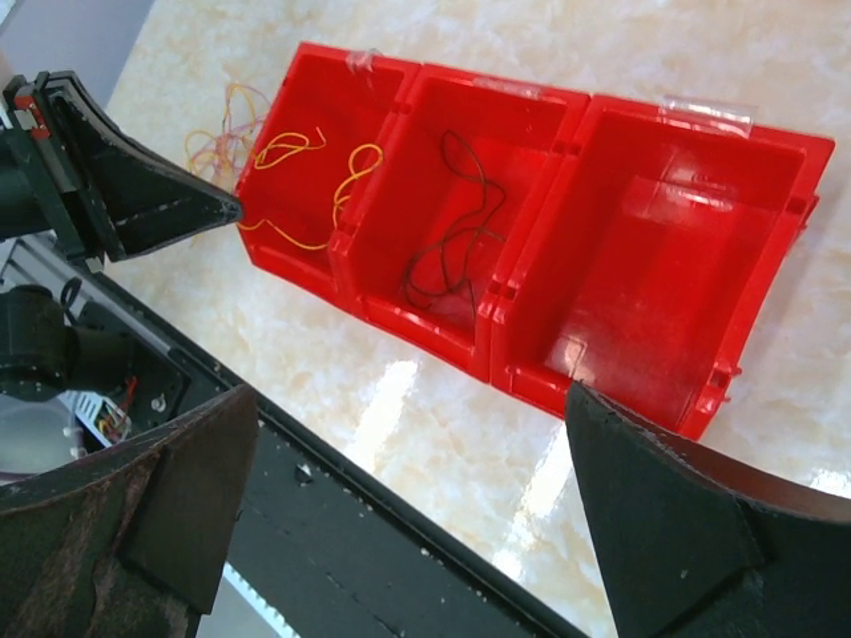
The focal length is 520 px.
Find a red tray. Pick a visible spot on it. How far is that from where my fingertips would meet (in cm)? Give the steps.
Where the fingertips would meet: pixel (412, 394), depth ≈ 14.9 cm
Red tray: pixel (621, 269), depth ≈ 34.2 cm
Forward = object depth − fingertip depth = 34.2 − 14.9 = 19.3 cm
Right of the fingertips ≈ 13.3 cm
Down from the fingertips ≈ -5.6 cm
Straight-line distance = √(forward² + right² + down²) = √(19.3² + 13.3² + (-5.6)²) = 24.1 cm
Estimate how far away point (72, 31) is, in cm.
63.8
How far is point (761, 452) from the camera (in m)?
0.294
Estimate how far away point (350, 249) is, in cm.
34.8
